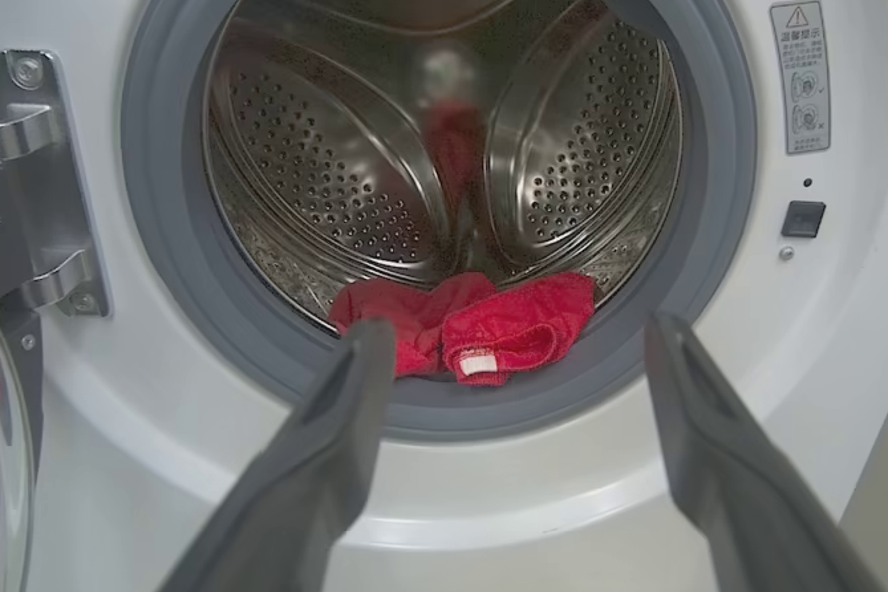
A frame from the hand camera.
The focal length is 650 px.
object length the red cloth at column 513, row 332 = 4.7 inches
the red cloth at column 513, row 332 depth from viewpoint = 18.2 inches
